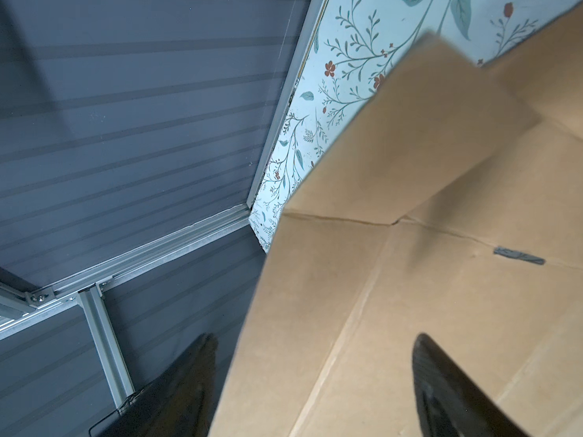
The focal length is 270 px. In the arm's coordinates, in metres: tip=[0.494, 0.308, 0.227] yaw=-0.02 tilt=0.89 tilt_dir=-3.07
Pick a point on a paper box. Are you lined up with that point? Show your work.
Paper box: pixel (460, 293)
Going straight down, the gripper lands at: (525, 178)
Error right in the image ≈ 0.016 m, ignoring height (the point only appears left of the landing spot because of the viewpoint)
Error up in the image ≈ -0.017 m
Image right, in the arm's axes = (cos(yaw), sin(yaw)) = (cos(-0.02), sin(-0.02)) = (1.000, -0.020)
Image up, in the arm's axes = (-sin(yaw), cos(yaw)) = (0.020, 1.000)
Move = error right × image right + error up × image up = 0.016 × (1.000, -0.020) + (-0.017) × (0.020, 1.000) = (0.016, -0.017) m
Goal = tip + move = (0.494, 0.308) + (0.016, -0.017) = (0.510, 0.291) m
Length of the move = √(0.016² + (-0.017)²) = 0.023 m
Lined up (within 0.02 m)? 0.023 ≥ 0.02, so no
